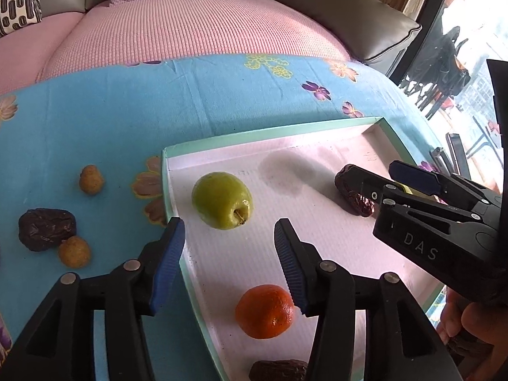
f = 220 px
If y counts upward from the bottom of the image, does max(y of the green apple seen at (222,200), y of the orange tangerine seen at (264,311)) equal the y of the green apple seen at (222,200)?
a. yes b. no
a
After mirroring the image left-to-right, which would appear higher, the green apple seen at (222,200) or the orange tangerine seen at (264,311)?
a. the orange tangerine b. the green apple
b
